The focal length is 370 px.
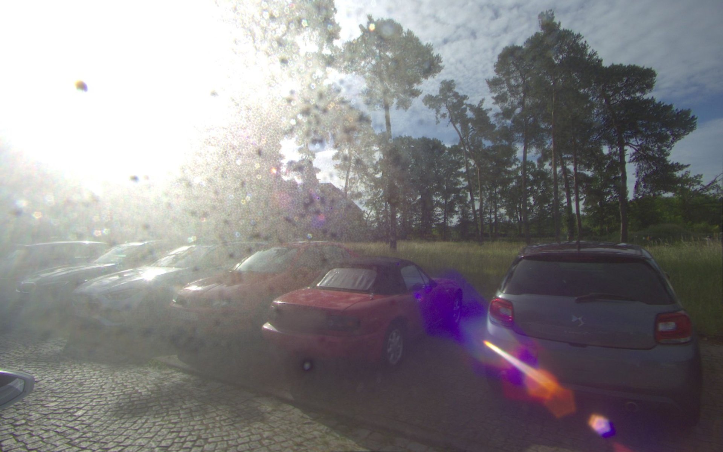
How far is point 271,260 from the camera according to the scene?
777 centimetres

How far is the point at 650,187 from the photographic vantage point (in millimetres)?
38897

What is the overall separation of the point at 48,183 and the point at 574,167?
4667 centimetres

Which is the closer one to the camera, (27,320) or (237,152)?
(27,320)

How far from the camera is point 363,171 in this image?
57.1 meters

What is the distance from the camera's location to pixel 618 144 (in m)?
37.0

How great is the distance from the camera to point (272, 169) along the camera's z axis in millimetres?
15162

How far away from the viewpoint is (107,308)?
19.8 feet

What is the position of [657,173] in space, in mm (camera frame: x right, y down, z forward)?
(29866, -5789, 37392)

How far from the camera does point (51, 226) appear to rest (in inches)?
2784

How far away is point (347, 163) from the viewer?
57.4 m

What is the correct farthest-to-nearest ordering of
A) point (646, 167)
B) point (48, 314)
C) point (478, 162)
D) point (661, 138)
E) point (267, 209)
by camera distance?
point (478, 162), point (646, 167), point (661, 138), point (267, 209), point (48, 314)

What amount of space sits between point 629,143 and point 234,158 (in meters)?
41.6

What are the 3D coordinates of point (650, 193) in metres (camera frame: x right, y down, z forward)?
(30.41, -4.01, 39.00)

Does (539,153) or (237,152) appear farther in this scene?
(539,153)

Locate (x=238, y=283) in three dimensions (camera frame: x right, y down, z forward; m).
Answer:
(-1.90, 0.75, 5.69)

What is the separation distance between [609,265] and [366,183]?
57615 mm

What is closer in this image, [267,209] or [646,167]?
[267,209]

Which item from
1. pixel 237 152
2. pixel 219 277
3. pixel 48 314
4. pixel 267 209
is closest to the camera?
pixel 219 277

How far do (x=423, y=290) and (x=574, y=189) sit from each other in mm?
52822

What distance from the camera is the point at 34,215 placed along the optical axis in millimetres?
74911

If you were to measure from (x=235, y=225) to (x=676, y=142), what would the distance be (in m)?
43.0

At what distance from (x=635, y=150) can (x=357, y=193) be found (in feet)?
122
